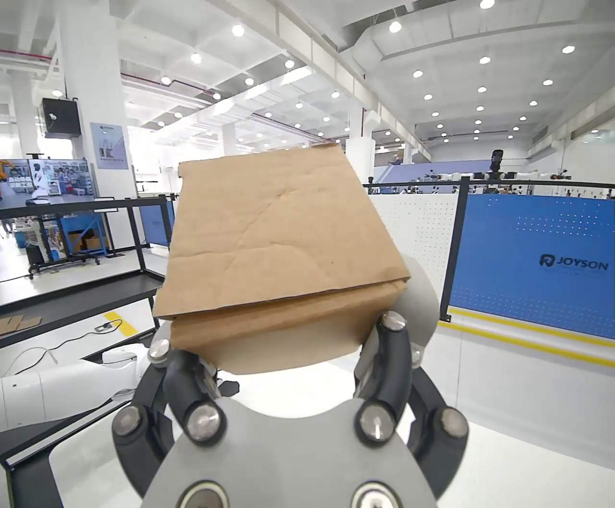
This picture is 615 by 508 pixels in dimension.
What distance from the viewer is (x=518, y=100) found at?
4681mm

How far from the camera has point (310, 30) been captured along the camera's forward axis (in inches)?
130.51

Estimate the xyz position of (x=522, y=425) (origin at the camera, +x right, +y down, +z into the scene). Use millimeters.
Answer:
(1167, 906, 1097)

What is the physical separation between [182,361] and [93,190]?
4.804 metres

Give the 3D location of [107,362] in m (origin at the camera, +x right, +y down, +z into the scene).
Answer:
(-0.360, 0.208, 0.419)

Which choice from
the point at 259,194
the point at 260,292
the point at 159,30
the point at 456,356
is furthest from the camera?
the point at 159,30

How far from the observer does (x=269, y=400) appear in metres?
0.561

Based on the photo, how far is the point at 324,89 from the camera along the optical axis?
4.862 metres

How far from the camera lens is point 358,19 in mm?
3078

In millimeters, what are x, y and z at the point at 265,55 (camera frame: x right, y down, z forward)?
(-578, -3281, 3699)

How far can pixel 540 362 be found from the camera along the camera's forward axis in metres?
1.461

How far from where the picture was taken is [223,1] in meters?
2.432

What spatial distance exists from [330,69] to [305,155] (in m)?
4.878

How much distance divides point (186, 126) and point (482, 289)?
6.686 m

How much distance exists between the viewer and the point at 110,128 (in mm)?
3417

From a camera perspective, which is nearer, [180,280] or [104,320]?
[180,280]

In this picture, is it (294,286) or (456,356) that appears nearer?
(294,286)

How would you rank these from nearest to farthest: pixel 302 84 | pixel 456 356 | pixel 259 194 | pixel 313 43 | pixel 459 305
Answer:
pixel 259 194 → pixel 456 356 → pixel 459 305 → pixel 313 43 → pixel 302 84

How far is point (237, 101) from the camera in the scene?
5037 mm

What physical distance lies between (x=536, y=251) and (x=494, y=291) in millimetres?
401

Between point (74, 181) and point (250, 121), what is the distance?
4.003 metres

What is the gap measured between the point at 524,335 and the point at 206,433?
2322 mm

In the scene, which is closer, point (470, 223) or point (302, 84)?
point (470, 223)
